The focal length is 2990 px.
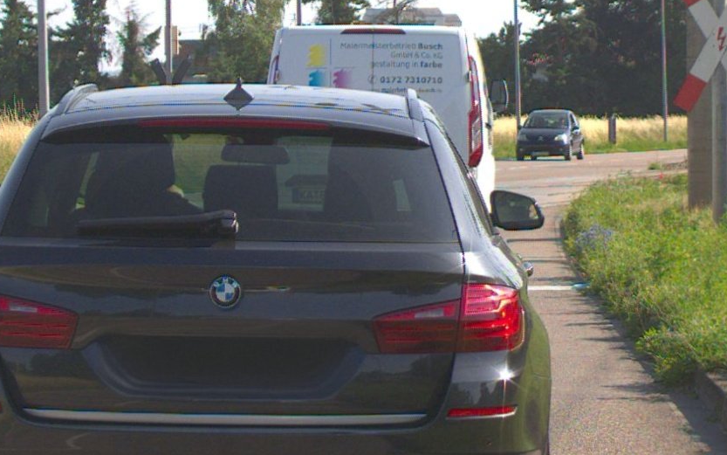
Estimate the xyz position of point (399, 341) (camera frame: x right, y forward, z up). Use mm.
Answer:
(94, 7903, -297)

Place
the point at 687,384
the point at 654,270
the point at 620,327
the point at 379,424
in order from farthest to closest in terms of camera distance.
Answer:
the point at 654,270
the point at 620,327
the point at 687,384
the point at 379,424

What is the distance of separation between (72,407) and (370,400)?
2.58 feet

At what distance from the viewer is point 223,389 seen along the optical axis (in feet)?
26.1

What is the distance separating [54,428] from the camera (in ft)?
25.9

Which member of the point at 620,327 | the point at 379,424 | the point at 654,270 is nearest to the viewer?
the point at 379,424

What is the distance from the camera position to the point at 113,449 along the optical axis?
7859 mm

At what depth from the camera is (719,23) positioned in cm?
2563

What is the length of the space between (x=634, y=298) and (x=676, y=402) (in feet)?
17.7

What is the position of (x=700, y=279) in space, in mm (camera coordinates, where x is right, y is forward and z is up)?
(2051, 18277, -310)

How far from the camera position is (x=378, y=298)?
7866 millimetres

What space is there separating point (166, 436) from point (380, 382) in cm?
59

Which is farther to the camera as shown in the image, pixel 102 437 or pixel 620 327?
pixel 620 327

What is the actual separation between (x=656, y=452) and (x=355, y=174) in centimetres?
451

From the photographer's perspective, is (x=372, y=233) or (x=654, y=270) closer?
(x=372, y=233)

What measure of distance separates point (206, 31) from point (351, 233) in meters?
48.6

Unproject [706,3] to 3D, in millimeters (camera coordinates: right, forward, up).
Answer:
(2936, 25623, 1911)

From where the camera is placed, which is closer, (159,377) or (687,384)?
(159,377)

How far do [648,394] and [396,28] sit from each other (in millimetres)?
9718

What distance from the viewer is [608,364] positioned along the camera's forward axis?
15.8 metres

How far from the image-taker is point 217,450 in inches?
308

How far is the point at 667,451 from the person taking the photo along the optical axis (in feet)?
40.3

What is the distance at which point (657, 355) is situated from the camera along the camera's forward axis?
52.7ft
